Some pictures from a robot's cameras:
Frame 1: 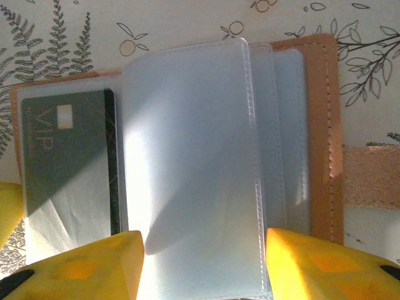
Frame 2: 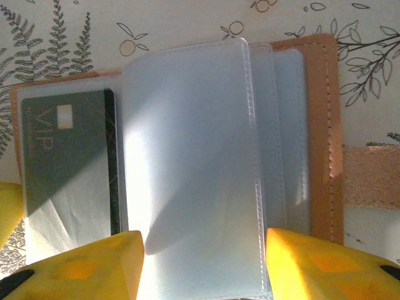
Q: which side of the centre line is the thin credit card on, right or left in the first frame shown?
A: left
